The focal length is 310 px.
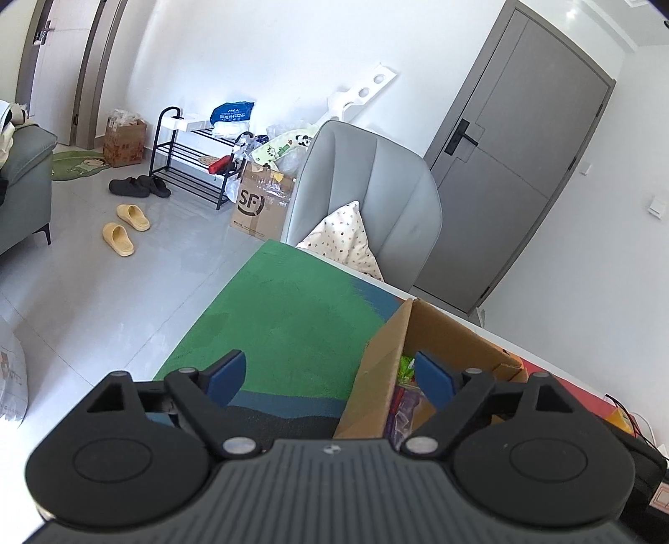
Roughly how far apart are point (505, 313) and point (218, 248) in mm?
1654

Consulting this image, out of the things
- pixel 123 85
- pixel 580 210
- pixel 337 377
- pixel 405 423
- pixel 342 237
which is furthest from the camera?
pixel 123 85

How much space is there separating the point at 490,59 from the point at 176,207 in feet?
6.483

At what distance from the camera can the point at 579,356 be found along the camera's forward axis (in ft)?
3.096

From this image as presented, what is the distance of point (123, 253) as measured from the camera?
1181 millimetres

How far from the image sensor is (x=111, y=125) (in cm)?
154.7

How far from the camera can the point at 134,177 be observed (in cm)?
167.6

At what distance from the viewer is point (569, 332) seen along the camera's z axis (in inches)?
41.94

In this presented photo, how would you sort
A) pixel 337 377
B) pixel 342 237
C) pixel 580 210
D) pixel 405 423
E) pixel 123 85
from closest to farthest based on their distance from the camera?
pixel 405 423, pixel 337 377, pixel 342 237, pixel 580 210, pixel 123 85

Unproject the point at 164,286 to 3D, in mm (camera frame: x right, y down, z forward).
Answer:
(-704, 25, 1187)

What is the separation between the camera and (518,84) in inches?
48.34

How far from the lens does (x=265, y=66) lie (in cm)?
146.3

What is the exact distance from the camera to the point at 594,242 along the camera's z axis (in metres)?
1.069

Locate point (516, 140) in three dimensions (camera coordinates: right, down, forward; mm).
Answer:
(1046, -788, 1400)

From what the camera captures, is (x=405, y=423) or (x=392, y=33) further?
(x=392, y=33)

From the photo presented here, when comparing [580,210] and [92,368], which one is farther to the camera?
[580,210]

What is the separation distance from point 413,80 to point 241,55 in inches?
39.74

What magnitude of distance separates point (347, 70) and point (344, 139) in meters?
1.064

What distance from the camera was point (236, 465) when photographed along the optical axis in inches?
2.03

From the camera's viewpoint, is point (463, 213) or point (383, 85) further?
point (463, 213)

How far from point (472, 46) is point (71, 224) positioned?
2305mm

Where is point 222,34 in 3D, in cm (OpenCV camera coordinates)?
(-65.7, -149.8, 137.0)

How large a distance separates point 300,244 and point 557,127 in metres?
1.709
